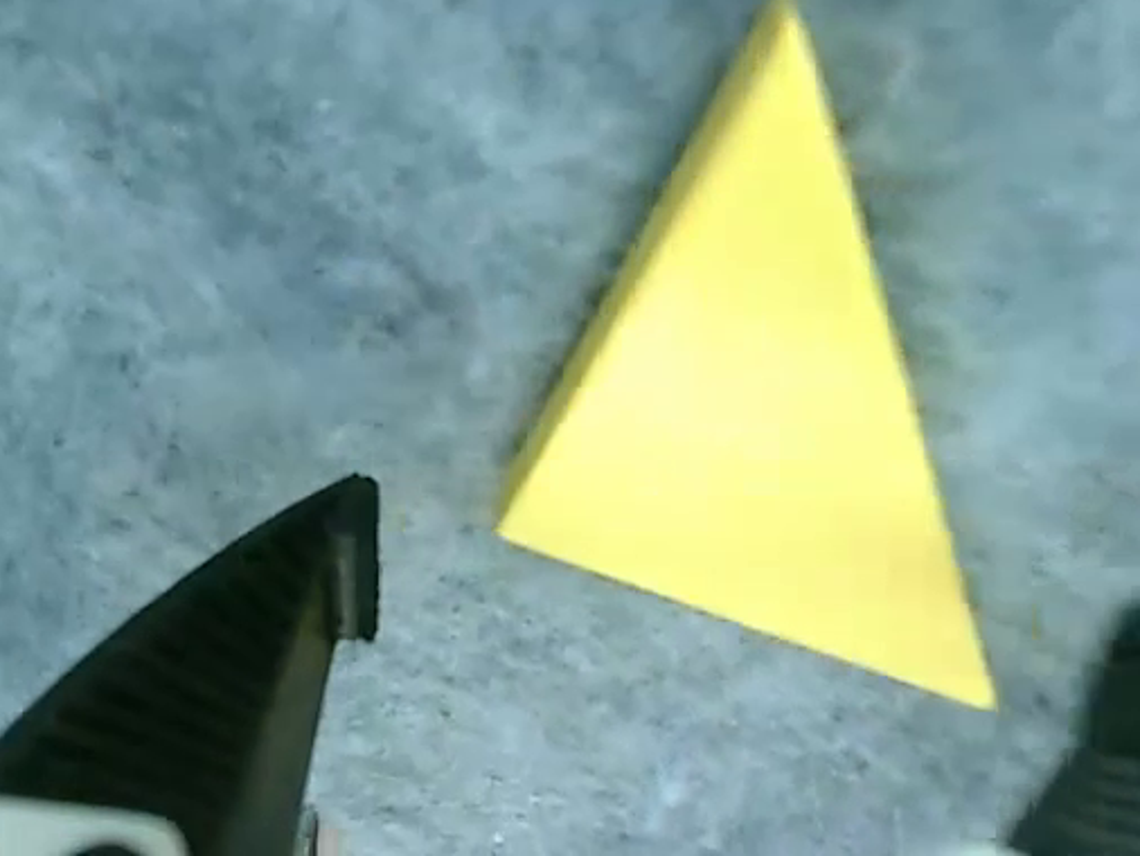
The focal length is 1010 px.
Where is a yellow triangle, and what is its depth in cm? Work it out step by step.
Pixel: (722, 460)
Opposite edges: (521, 453), (896, 348)
Size in the image = sqrt((896 - 521)^2 + (453 - 348)^2) = 389 px
True size ≈ 4.5 cm
Depth = focal length * true size / size in the image = 1010 * 4.5 / 389 = 11.7 cm
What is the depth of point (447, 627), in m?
0.150
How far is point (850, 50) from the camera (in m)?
0.095
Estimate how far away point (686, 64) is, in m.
0.099
